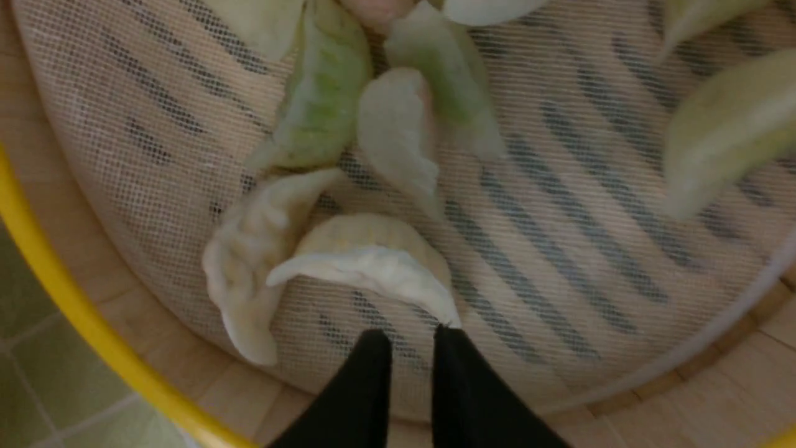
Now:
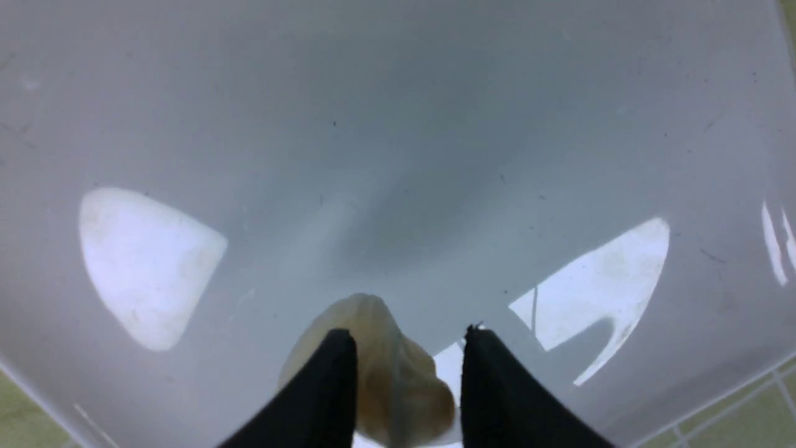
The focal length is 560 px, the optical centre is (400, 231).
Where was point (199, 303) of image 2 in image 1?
out of view
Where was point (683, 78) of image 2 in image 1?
out of view
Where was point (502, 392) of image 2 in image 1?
on the gripper
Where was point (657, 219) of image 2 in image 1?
out of view
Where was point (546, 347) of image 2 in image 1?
out of view
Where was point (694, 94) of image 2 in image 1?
out of view
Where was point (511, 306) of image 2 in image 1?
out of view
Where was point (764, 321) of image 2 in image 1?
out of view
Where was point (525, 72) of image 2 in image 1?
out of view
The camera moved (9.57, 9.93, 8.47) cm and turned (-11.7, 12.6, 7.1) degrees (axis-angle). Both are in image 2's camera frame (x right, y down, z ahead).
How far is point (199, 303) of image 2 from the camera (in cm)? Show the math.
Same point in image 1: out of view, so can't triangulate
Depth: about 16.7 cm
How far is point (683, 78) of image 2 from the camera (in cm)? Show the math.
Same point in image 1: out of view, so can't triangulate
Depth: about 17.4 cm
